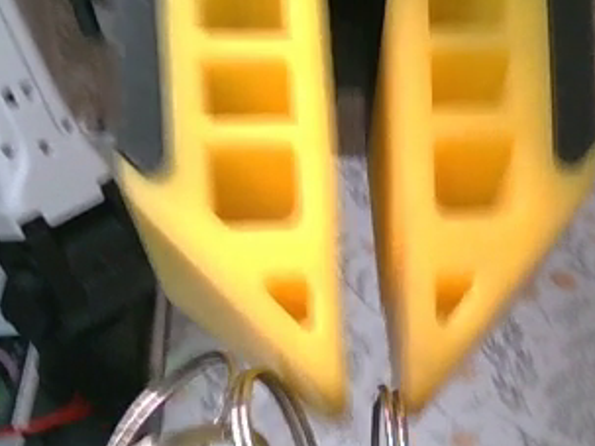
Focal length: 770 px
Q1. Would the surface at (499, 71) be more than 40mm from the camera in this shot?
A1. Yes.

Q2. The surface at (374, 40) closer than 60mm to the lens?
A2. No.

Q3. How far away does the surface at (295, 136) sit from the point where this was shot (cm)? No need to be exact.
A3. Approximately 10cm.

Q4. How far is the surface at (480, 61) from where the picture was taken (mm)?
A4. Approximately 99mm.

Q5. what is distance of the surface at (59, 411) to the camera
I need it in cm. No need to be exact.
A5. Approximately 51cm.

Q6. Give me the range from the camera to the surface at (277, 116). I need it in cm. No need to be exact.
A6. Approximately 10cm.

